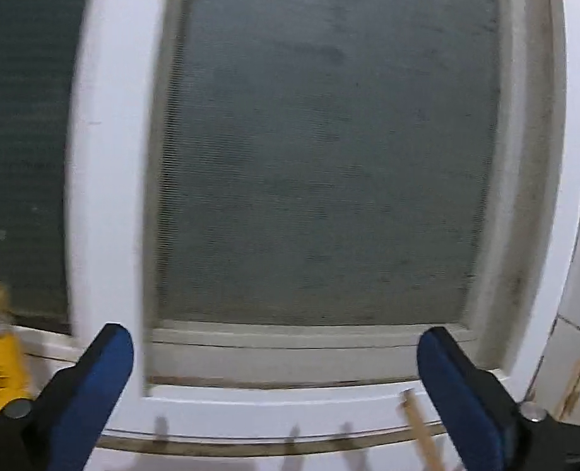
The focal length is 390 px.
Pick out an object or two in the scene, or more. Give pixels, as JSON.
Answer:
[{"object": "frosted window", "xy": [325, 85]}, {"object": "leaning chopstick", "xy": [435, 463]}]

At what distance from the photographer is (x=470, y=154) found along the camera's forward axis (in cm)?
28.2

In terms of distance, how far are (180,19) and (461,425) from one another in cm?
25.9

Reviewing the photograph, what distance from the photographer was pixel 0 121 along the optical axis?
22.5 cm

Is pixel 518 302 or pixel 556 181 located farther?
pixel 518 302

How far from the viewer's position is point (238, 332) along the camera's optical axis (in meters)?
0.277

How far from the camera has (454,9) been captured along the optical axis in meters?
0.252

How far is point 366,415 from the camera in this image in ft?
0.952

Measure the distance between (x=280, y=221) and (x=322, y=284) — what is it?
56 millimetres

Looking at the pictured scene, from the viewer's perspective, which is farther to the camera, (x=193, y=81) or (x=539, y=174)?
(x=539, y=174)

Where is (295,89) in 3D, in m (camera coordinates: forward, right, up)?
(0.246, 0.004, 0.097)

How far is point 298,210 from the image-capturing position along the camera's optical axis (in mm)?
264

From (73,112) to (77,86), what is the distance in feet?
0.064

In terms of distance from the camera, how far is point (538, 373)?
0.337 metres

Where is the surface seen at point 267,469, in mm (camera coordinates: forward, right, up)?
(280, -16, -195)

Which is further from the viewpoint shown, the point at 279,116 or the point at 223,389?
the point at 223,389

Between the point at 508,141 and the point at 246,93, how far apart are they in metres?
0.221

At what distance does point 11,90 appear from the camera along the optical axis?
0.221m
